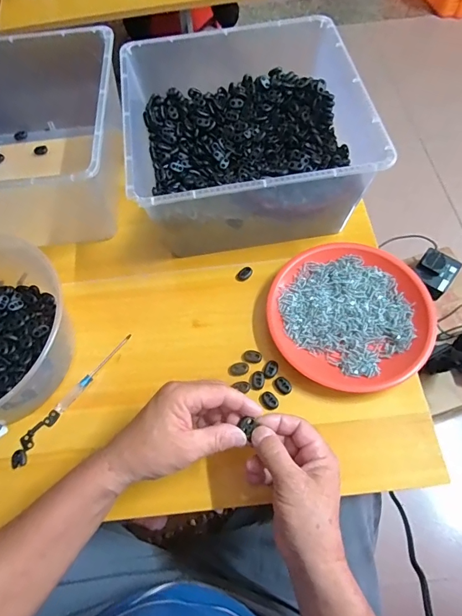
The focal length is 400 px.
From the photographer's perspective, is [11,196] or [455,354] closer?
[11,196]

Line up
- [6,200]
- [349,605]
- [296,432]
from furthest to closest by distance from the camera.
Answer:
[6,200], [296,432], [349,605]

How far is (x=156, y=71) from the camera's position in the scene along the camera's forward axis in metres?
0.585

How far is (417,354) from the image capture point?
0.458 meters

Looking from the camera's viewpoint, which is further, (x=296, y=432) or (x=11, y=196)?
(x=11, y=196)

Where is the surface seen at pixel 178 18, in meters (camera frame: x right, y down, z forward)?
(-0.147, -0.802, 1.099)

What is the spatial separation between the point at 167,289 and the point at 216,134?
0.262m

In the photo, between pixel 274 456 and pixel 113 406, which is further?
pixel 113 406

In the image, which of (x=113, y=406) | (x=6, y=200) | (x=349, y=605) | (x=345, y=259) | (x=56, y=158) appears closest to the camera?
(x=349, y=605)

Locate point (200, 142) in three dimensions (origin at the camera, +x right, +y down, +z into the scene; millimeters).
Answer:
(-47, -254, 608)

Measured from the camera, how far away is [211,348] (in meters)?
0.496

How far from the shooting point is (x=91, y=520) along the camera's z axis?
34.6cm

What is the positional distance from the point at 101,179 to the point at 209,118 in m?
0.191

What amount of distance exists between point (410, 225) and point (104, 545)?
1238 millimetres

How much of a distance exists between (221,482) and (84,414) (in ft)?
0.587

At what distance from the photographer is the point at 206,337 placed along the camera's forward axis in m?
0.502

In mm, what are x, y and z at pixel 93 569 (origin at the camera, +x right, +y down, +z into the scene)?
(-161, 305, 462)

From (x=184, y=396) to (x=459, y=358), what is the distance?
53.2 centimetres

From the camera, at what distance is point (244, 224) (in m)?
0.571

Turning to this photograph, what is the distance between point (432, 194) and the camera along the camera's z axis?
125.2 cm

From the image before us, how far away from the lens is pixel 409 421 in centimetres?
44.6

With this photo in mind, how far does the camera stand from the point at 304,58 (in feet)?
1.950

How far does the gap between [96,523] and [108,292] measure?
0.939 ft
